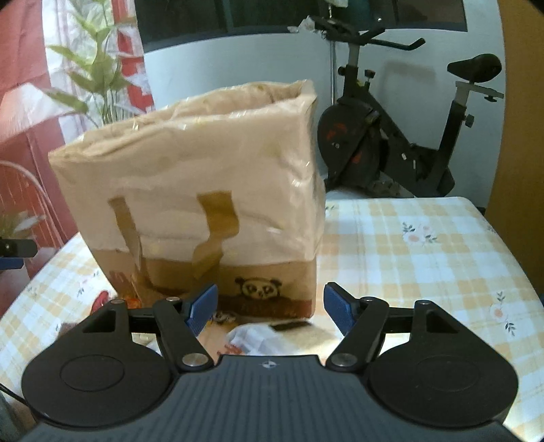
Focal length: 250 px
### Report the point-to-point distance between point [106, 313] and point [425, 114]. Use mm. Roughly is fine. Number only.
1423

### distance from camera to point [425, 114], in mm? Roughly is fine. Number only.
1031

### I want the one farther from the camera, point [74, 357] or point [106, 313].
point [106, 313]

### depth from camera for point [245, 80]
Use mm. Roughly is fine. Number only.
1180

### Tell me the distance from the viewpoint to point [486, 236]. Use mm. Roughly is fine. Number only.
306

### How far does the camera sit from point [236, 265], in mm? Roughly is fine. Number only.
230

